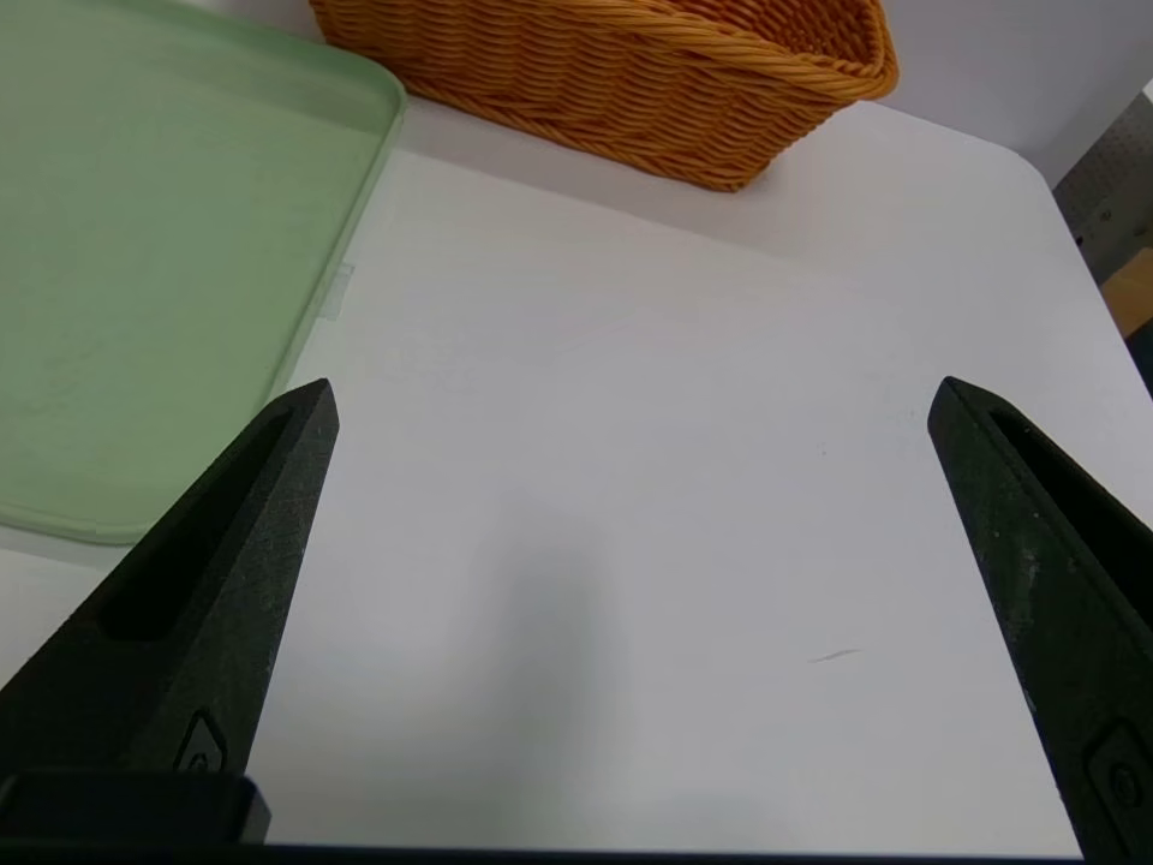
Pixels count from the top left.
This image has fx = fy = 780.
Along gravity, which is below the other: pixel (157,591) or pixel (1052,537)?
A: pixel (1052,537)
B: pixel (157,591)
B
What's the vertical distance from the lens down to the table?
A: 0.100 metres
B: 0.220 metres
B
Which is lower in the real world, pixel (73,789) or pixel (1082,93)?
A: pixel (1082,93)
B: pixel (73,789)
A
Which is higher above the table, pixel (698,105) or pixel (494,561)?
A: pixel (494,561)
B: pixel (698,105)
B
